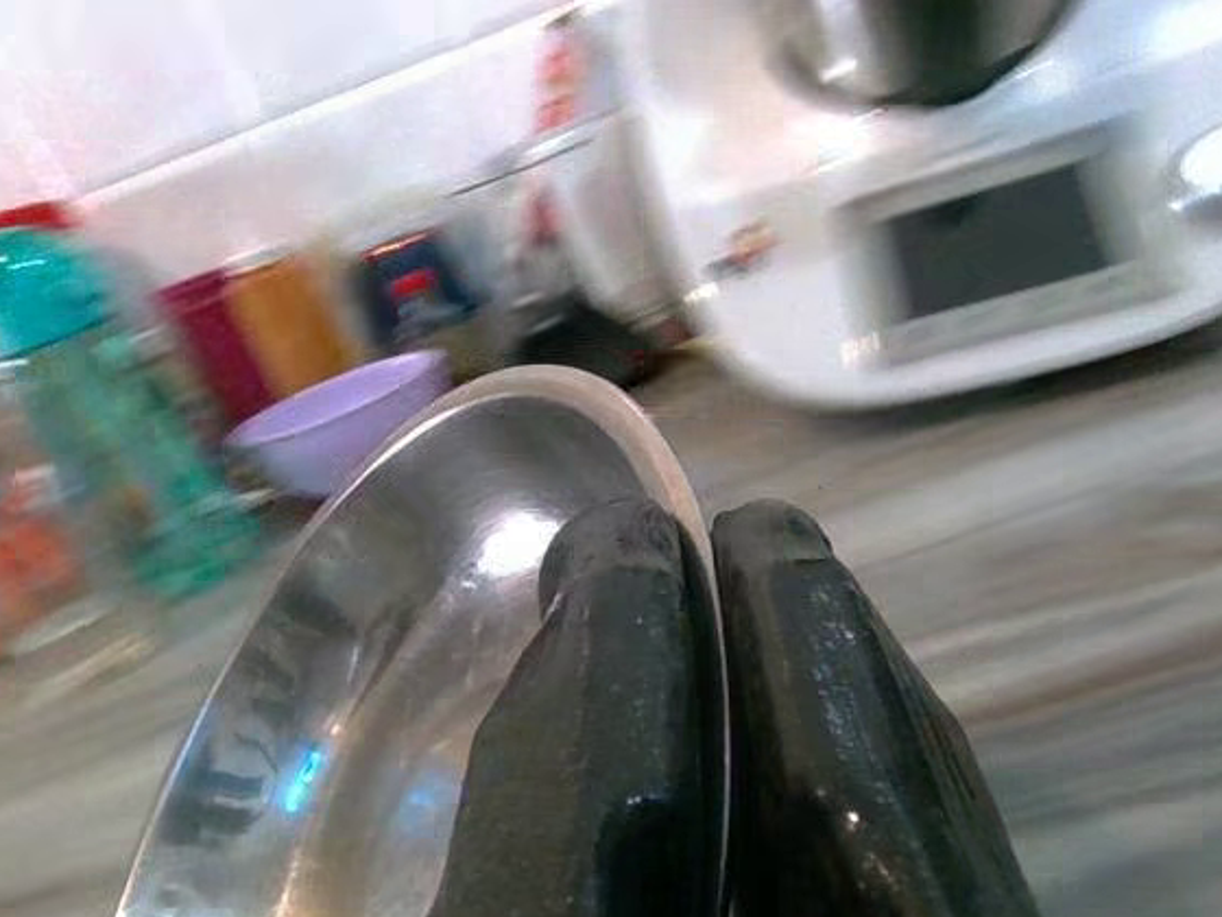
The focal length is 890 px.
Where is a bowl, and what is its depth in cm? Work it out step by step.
Location: (310, 437)
Opposite edges: (262, 469), (447, 376)
Size in pixels = √((447 - 262)² + (469 - 376)²) = 207 px
Real size ≈ 12.1 cm
Distance from the camera = focal length × real size / size in pixels = 890 × 12.1 / 207 = 52.0 cm
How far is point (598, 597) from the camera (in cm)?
7.5
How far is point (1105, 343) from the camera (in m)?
0.325
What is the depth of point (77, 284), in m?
0.441
